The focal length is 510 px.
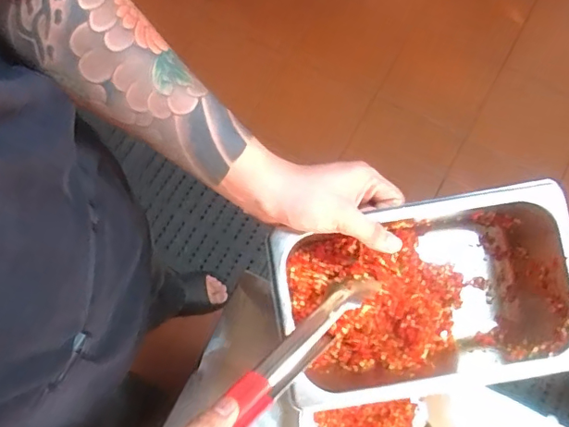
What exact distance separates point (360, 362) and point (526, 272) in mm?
189

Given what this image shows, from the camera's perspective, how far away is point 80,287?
0.40 meters

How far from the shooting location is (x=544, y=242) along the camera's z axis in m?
0.47

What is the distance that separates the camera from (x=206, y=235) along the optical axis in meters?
1.51

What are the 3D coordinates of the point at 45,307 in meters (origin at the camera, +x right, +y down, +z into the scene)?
(-0.163, 0.064, 0.347)

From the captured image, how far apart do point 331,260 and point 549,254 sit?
196mm

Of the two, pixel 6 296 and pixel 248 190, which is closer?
pixel 6 296

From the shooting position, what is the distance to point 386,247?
0.45 meters

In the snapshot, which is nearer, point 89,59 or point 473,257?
point 89,59

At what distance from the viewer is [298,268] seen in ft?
1.62

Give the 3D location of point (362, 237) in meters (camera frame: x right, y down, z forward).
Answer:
(0.066, 0.020, 0.437)

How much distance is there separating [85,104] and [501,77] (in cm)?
160.7

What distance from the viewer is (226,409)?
1.134ft

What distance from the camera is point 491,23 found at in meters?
1.81

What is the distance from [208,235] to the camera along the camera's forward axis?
1.52 metres

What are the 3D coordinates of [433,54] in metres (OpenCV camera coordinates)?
(0.553, -0.592, 1.932)

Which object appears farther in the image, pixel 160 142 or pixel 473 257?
pixel 473 257

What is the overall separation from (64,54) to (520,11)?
1.78m

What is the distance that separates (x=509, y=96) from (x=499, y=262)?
1.30 meters

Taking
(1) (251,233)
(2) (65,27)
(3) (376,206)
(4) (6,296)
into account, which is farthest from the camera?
(1) (251,233)

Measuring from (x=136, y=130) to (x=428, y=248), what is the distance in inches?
12.57

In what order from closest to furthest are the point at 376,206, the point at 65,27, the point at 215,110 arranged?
the point at 65,27 < the point at 215,110 < the point at 376,206

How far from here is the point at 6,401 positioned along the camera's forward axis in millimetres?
330
